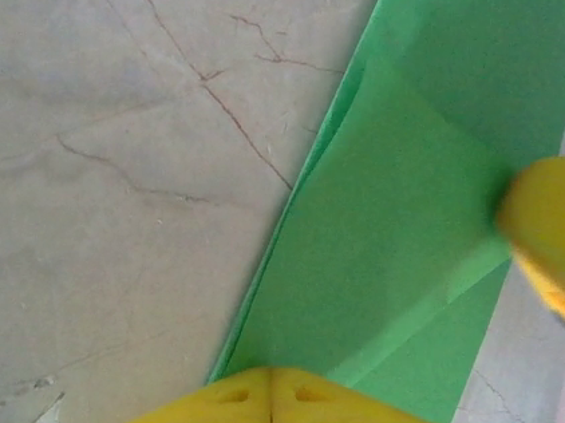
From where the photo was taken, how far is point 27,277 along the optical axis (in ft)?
0.205

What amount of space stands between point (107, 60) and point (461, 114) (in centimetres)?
8.6

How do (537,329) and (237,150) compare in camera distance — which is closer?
(237,150)

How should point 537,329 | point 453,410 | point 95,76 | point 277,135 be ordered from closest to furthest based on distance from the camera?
point 95,76 → point 277,135 → point 453,410 → point 537,329

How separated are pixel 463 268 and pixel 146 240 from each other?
0.091 meters

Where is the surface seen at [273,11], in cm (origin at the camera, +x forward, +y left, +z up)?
(7.9, 0.1, 3.0)

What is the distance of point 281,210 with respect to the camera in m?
0.089

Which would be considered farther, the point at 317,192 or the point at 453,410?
the point at 453,410

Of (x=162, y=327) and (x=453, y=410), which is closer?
(x=162, y=327)

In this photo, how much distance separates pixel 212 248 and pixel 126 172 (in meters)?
0.019

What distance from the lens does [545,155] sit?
0.159 m

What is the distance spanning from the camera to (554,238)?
10.1 cm

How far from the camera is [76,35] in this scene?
0.197 ft

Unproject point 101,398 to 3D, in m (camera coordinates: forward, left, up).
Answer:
(0.073, 0.025, -0.026)

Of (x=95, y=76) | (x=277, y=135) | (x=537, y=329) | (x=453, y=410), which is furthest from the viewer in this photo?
(x=537, y=329)

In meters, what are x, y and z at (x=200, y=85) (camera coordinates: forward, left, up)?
(0.073, 0.012, 0.018)

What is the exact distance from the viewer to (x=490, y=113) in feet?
0.430

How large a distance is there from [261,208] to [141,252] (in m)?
0.022

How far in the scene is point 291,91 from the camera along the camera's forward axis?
0.085 meters

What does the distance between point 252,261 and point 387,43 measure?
0.048 m

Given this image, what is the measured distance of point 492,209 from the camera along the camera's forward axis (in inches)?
5.40

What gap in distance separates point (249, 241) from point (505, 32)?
8.8 centimetres

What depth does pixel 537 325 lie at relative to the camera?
186 millimetres
